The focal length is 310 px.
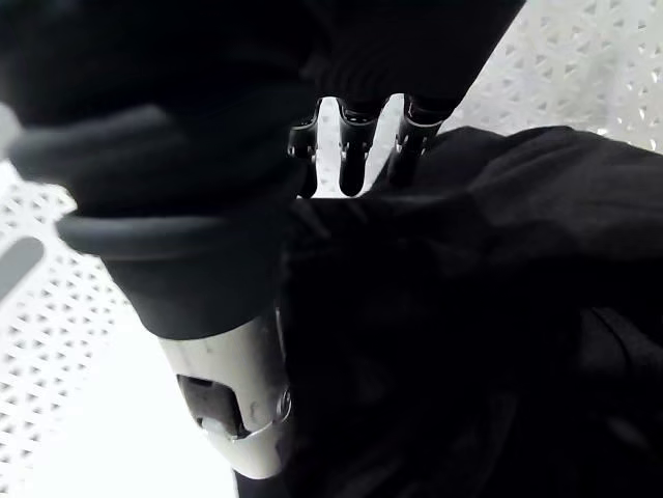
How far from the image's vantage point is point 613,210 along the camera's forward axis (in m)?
0.162

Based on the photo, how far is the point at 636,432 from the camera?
0.117 m

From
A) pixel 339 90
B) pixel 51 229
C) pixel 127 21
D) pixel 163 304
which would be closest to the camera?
pixel 127 21

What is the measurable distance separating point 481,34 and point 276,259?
2.82 inches

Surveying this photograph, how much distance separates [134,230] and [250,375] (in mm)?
46

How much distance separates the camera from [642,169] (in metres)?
0.169

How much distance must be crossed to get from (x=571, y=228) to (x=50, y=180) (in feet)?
0.692

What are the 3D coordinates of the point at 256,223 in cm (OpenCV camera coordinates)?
(-1.2, -0.7, 5.7)

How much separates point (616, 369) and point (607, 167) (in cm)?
11.4

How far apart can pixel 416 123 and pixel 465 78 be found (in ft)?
0.150

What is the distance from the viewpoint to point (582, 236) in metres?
0.163

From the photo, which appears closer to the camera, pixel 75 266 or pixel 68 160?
pixel 68 160

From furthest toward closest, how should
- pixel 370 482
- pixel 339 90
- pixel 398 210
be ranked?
1. pixel 398 210
2. pixel 370 482
3. pixel 339 90

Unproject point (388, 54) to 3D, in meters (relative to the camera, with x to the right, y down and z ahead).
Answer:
(0.016, -0.048, 0.073)

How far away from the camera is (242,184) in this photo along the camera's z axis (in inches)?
2.05

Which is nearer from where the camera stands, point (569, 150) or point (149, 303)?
point (149, 303)

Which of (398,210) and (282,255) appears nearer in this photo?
(282,255)

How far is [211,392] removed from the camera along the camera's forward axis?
7.7 centimetres

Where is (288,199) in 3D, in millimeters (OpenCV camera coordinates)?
(-7, -12, 62)

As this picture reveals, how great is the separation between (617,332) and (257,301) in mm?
176

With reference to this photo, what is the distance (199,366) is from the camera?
2.80 inches

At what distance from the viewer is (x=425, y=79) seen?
88 mm

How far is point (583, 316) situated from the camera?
0.151 metres
